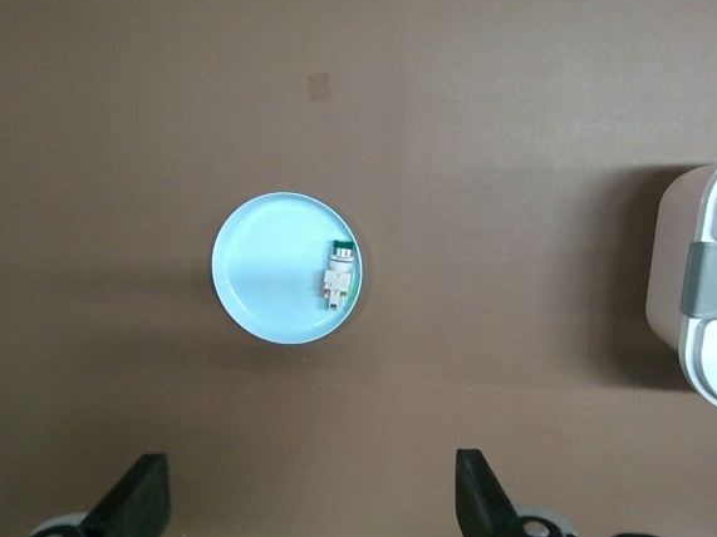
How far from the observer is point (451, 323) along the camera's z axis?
1.939 ft

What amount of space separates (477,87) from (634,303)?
30.5 centimetres

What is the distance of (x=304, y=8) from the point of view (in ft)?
1.803

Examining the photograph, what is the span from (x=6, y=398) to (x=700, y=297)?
845 millimetres

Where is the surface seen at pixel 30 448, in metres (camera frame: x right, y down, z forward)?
(-0.475, 0.261, 0.681)

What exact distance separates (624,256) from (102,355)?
0.669 m

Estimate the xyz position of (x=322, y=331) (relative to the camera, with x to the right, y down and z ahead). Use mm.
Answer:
(-45, 78, 594)

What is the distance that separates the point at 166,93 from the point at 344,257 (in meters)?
0.293

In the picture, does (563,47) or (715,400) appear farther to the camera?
(563,47)

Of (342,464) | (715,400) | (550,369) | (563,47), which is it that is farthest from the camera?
(342,464)

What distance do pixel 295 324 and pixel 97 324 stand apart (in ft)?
0.896

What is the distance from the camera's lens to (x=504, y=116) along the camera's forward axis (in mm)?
547

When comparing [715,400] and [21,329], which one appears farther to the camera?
[21,329]

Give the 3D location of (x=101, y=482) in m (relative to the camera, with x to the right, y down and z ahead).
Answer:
(-0.371, 0.308, 0.678)

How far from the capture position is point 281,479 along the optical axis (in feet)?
2.127

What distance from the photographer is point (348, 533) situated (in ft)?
2.136

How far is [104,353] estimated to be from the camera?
0.644m

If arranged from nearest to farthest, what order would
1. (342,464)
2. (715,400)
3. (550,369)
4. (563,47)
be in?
(715,400) < (563,47) < (550,369) < (342,464)

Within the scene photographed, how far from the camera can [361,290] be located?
0.595m

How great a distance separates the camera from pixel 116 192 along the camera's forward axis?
606mm

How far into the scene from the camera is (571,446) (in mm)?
600

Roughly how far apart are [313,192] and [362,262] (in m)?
0.102
